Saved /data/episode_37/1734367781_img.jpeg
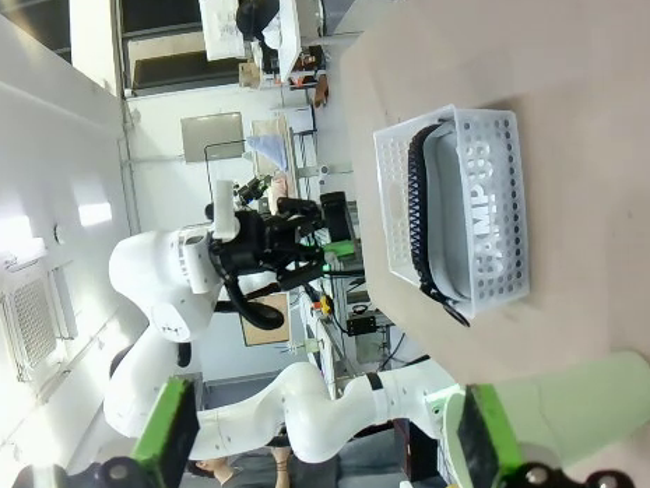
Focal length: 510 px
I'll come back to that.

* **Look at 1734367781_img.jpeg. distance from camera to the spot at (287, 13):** 1.80 meters
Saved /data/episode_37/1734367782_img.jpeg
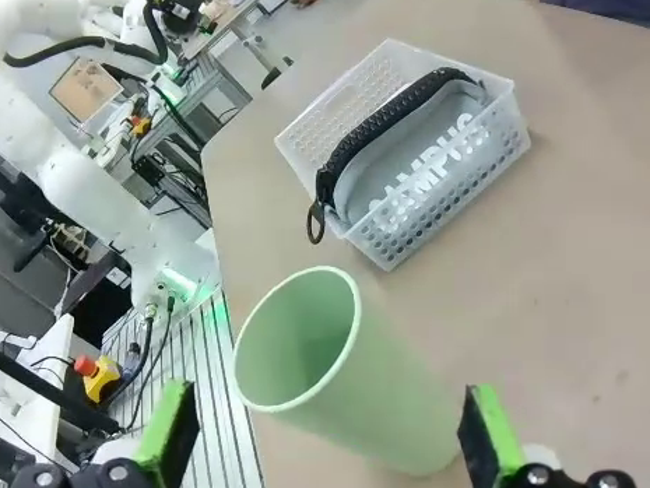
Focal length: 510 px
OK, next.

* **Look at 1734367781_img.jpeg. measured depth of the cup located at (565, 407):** 0.30 meters
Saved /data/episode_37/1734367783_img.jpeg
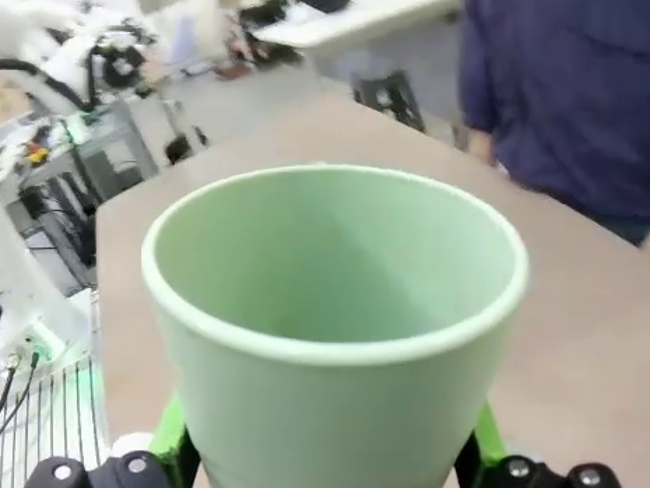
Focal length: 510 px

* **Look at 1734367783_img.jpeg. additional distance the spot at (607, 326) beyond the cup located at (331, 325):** 0.26 meters
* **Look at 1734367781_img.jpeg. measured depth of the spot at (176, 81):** 5.83 meters
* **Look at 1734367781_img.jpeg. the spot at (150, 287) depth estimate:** 0.67 meters
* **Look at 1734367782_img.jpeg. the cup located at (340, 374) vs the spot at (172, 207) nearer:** the cup located at (340, 374)
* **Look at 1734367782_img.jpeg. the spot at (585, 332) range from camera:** 0.32 meters
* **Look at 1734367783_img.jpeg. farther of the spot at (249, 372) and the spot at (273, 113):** the spot at (273, 113)
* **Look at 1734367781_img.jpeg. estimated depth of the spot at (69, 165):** 3.84 meters
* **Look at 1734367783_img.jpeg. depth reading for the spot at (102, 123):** 2.19 meters
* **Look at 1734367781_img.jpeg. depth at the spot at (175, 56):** 5.83 meters
